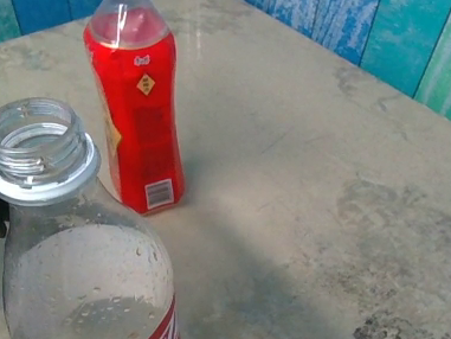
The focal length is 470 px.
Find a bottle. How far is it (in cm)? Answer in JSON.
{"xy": [129, 39], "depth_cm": 31.4}
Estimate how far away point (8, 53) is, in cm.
59.9
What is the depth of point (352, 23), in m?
0.646
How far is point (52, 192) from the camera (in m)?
0.132
